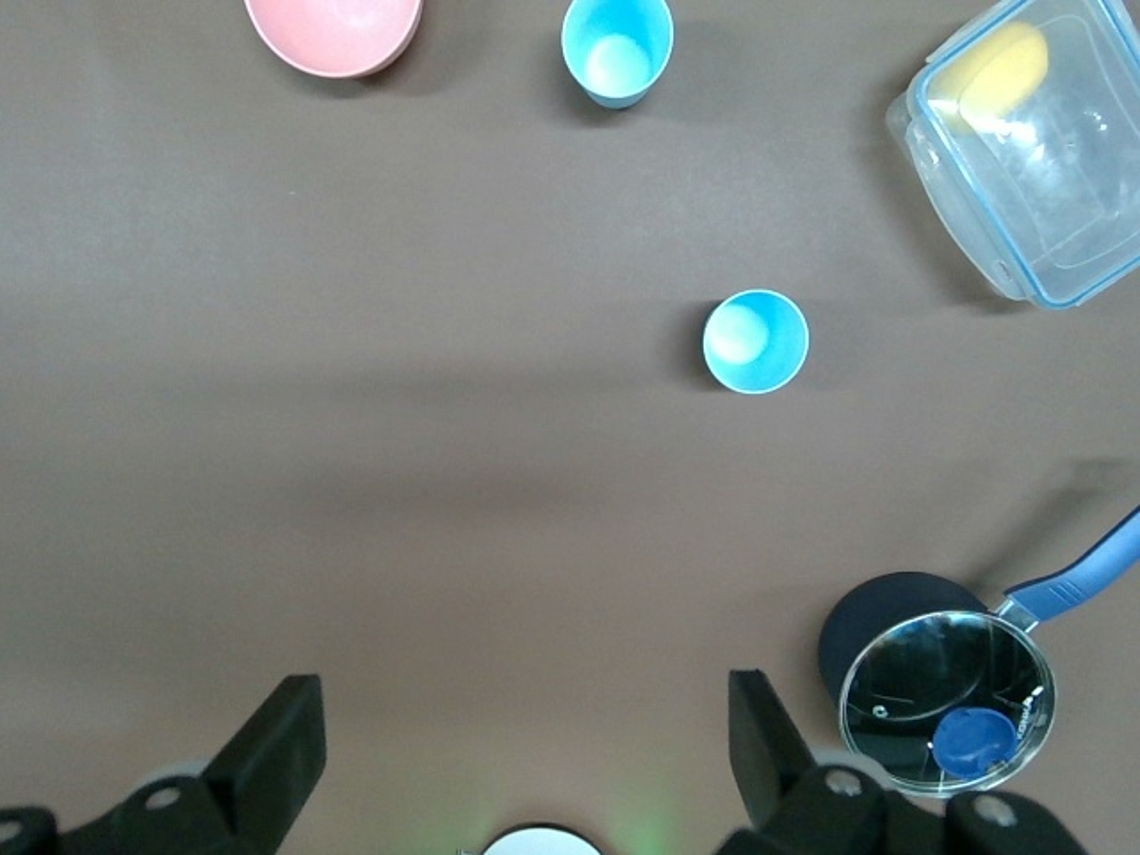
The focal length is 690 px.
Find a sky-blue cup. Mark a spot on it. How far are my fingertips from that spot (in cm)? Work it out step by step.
Where the fingertips would meet: pixel (529, 681), depth ≈ 16.4 cm
Sky-blue cup: pixel (757, 330), depth ≈ 56.8 cm
Ahead = object depth - fingertip depth = 56.8 - 16.4 = 40.4 cm
Right of the fingertips ≈ 16.2 cm
Down from the fingertips ≈ -14.2 cm
Total distance = √(ahead² + right² + down²) = √(40.4² + 16.2² + (-14.2)²) = 45.8 cm
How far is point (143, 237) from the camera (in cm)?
59.0
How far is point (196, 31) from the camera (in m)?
0.550
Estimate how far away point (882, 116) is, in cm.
53.4
